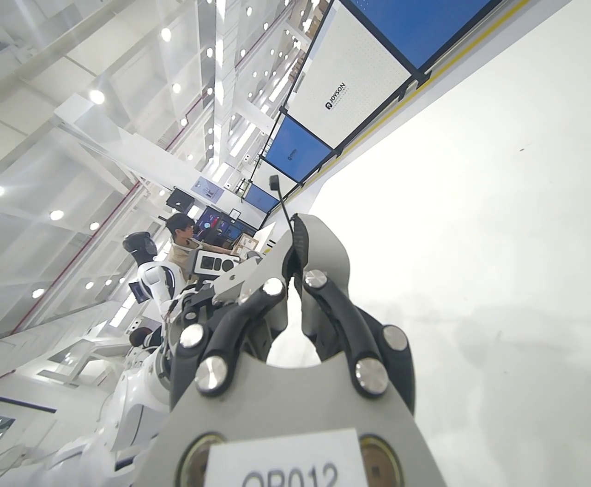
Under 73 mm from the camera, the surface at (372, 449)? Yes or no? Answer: yes
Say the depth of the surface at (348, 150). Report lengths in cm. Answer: 268.0
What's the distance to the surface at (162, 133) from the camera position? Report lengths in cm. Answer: 425.5
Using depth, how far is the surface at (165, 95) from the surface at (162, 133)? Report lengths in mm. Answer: 751
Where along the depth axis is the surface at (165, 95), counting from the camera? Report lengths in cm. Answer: 385.0
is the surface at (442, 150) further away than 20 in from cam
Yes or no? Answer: no
